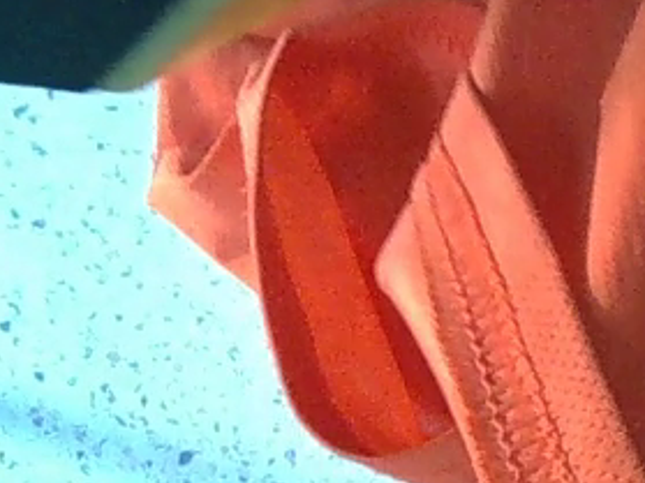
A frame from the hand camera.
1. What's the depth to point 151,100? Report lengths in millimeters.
240 millimeters
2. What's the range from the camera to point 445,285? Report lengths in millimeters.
127 millimeters
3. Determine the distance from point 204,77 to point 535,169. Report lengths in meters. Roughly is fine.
0.10 meters
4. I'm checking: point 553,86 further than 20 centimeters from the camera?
no
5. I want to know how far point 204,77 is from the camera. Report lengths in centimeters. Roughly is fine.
22 centimeters
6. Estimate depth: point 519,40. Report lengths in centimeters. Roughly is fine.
15 centimeters
